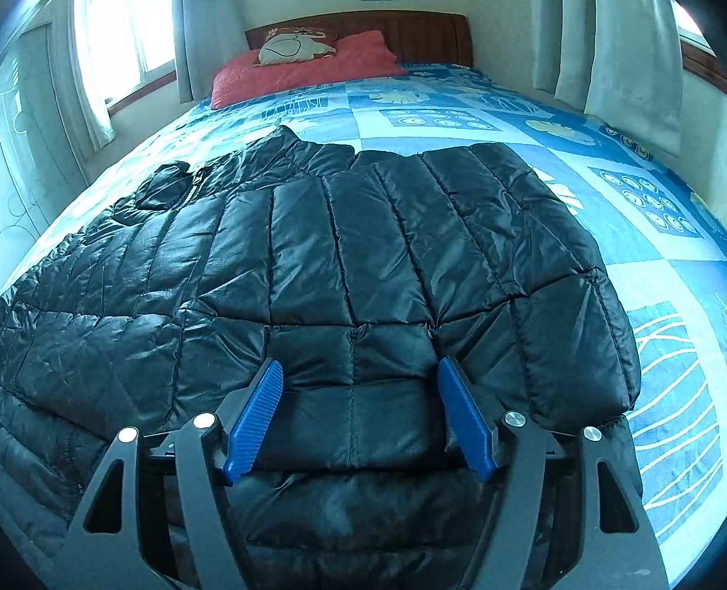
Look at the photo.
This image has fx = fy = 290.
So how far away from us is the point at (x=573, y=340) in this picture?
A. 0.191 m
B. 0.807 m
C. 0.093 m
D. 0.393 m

C

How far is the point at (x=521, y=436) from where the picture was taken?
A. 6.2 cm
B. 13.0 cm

A

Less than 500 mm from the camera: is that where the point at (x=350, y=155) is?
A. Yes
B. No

A

